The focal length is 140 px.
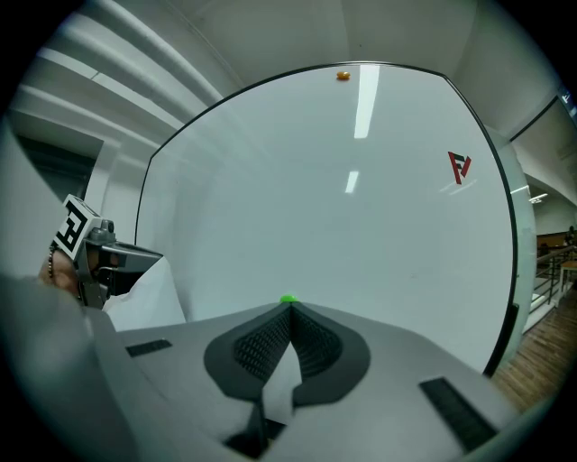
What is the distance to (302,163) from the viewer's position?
0.646 feet

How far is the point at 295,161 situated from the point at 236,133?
0.569 ft

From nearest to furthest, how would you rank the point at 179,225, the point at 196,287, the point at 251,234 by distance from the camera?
the point at 251,234 → the point at 196,287 → the point at 179,225

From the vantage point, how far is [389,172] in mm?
155

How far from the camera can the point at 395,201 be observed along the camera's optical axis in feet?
0.495

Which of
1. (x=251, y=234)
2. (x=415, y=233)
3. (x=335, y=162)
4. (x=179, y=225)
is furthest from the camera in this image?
(x=179, y=225)

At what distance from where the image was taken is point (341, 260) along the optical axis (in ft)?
0.547

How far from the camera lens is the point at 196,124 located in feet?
1.078

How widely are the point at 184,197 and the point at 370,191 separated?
39.6 cm

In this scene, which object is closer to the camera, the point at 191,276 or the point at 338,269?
the point at 338,269

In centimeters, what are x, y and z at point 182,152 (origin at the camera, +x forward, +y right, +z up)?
(32.7, -33.8, 24.7)

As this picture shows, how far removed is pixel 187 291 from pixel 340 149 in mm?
412

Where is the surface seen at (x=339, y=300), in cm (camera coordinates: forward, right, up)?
(16.1, 6.5, -9.0)

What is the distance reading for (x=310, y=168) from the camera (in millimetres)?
192

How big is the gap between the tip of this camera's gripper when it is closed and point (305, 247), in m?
0.087

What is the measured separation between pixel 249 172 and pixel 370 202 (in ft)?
0.664

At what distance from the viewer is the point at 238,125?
0.840ft

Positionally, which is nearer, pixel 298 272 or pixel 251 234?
pixel 298 272

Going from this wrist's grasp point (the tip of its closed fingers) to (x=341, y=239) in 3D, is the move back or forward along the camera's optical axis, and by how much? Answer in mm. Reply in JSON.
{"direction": "forward", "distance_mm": 63}

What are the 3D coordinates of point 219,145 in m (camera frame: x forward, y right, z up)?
(0.267, -0.165, 0.200)

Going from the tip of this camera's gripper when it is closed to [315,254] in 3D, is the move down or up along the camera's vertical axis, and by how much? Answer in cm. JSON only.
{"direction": "up", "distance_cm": 2.3}

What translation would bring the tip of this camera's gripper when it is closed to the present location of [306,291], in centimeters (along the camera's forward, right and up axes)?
(6.9, 2.9, -2.9)

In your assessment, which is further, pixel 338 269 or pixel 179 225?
pixel 179 225

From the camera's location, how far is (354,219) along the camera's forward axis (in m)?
0.166

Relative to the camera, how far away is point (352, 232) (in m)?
0.166

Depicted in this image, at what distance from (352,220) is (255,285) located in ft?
0.559

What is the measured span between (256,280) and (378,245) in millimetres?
179
